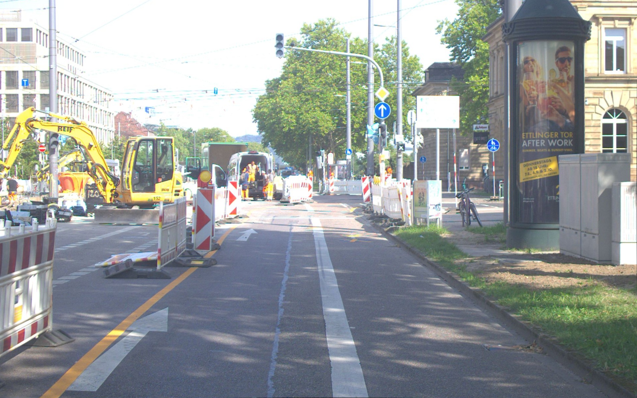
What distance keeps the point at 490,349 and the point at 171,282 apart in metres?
6.34

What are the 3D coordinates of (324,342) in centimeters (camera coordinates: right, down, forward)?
(8, 138, 1068)

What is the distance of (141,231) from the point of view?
2798 cm

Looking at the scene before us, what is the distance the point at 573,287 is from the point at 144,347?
21.6ft

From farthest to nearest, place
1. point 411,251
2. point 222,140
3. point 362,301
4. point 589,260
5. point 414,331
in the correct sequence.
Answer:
1. point 222,140
2. point 411,251
3. point 589,260
4. point 362,301
5. point 414,331

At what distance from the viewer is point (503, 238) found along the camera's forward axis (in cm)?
2424

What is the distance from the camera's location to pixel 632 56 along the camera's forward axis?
6009cm

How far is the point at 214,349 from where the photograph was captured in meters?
9.93

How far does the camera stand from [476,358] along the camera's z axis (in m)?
9.99

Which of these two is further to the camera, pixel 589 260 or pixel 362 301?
pixel 589 260

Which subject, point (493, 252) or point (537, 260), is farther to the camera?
point (493, 252)

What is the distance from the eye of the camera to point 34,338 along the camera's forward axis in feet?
30.3

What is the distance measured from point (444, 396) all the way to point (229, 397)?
1.54 meters

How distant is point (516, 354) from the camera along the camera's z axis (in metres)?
10.3

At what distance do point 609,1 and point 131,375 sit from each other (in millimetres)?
49926

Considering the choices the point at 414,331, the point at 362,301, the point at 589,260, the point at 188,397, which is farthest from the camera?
the point at 589,260

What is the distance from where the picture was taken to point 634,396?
25.7 feet

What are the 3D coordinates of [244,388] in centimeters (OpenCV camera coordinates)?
(-53, 141, 835)

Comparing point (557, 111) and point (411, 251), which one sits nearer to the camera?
point (557, 111)

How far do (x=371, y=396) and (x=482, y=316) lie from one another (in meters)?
5.11

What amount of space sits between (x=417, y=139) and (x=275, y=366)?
46511 millimetres

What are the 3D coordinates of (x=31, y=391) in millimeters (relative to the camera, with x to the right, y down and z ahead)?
(-2009, 1377, 8003)

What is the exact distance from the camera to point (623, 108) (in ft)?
199
